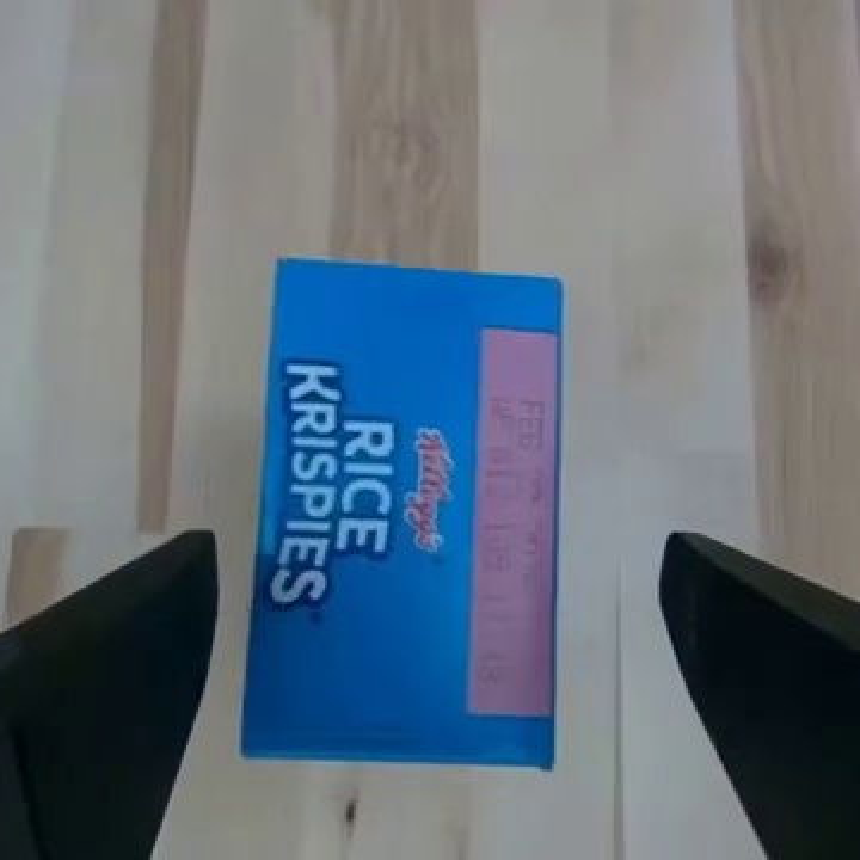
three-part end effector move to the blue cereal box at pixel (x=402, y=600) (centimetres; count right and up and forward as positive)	(-0.6, -0.3, -0.4)
